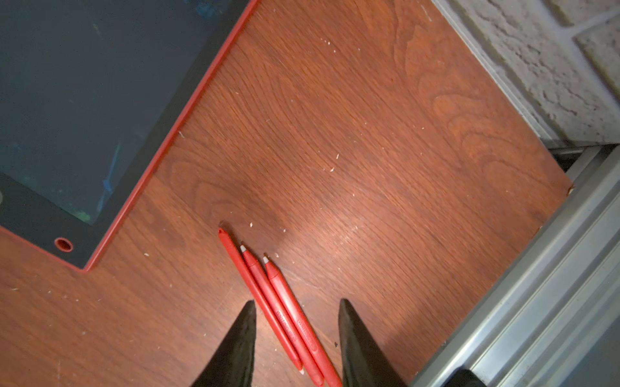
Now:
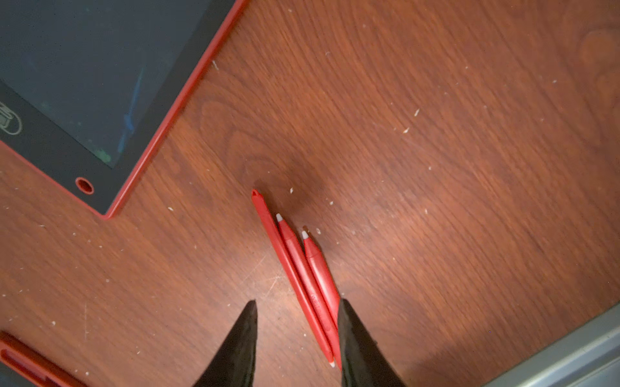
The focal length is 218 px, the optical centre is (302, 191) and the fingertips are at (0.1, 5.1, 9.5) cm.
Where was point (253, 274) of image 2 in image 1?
[225, 301]
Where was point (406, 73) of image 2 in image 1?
[325, 130]
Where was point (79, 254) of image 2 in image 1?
[54, 312]
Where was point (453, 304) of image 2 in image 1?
[389, 298]
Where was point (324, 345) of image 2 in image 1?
[293, 355]
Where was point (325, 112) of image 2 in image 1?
[271, 162]
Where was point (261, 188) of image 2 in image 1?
[225, 226]
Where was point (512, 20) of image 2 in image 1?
[389, 92]
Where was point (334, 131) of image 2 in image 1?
[279, 175]
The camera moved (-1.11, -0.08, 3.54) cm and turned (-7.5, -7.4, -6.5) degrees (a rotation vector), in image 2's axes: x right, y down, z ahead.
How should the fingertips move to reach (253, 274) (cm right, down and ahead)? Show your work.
Same point in image 1: (225, 301)
Lens distortion: small, but non-square pixels can throw off triangulation
Estimated depth: about 13.2 cm
Right of the camera: about -2.9 cm
Down from the camera: about 4.7 cm
Offset = (right, down, depth) - fingertips = (-2.9, 4.7, 13.2) - (0.1, 5.1, 9.5) = (-3.0, -0.4, 3.7) cm
Would the fingertips close on that exact spot? no
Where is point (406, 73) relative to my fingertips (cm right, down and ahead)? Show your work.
Same point in image 1: (325, 130)
Lens distortion: small
With the camera's turn undone = (325, 130) rotated by (7.5, 7.4, 6.5) degrees = (365, 101)
Disparity in x = 365 - 406 = -41 px
Pixels from centre = 365 - 302 = 63 px
Depth = (focal length * move right - pixels from centre * move ahead) / disparity = (218 * (-1.11) - 63 * 3.54) / (-41) = (-241.98 - 223.02) / (-41) = -465 / (-41) = 11.3 cm
Right of the camera: about 5.4 cm
Down from the camera: about -5.7 cm
Offset = (right, down, depth) - fingertips = (5.4, -5.7, 11.3) - (0.1, 5.1, 9.5) = (5.3, -10.8, 1.8) cm
Would the fingertips close on that exact spot? no
